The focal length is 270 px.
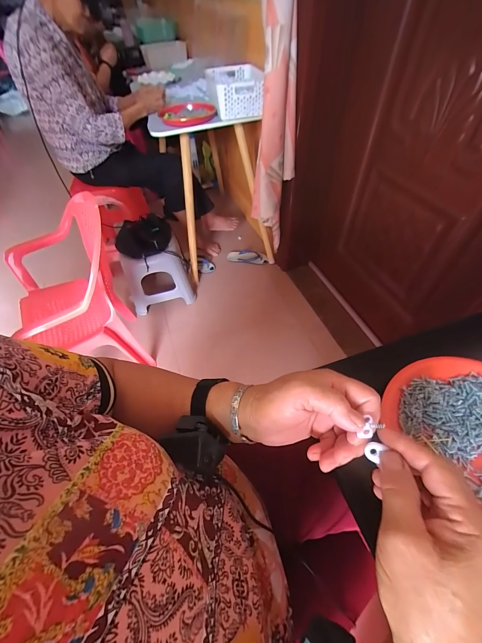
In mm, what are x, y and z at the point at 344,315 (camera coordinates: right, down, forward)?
(504, -28, 1336)

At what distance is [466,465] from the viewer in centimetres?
27.4

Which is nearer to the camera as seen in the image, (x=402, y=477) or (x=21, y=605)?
(x=21, y=605)

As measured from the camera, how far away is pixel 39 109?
1.020 m

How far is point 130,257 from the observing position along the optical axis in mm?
1217

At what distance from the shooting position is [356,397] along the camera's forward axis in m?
0.227

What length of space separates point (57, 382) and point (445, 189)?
100.0cm

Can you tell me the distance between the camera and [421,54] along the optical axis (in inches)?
25.70

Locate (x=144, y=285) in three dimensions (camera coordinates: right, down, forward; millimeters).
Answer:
(-464, -171, 1321)

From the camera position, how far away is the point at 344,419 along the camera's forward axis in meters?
0.213

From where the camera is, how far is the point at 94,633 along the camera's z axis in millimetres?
137

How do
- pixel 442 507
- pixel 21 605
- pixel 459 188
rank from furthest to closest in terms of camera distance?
pixel 459 188, pixel 442 507, pixel 21 605

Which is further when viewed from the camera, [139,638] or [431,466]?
[431,466]

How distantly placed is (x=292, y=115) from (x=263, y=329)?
875mm

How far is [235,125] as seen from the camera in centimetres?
111.7

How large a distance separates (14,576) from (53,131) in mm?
1424

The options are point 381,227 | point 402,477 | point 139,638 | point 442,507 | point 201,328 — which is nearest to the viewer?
point 139,638

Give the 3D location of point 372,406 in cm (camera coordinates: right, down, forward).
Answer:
(10.6, 6.9, 22.2)

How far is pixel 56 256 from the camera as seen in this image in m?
1.042

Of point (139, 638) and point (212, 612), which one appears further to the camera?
point (212, 612)

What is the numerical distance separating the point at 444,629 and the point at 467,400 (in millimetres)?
229

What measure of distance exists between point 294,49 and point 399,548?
1170 mm

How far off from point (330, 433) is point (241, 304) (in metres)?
1.253
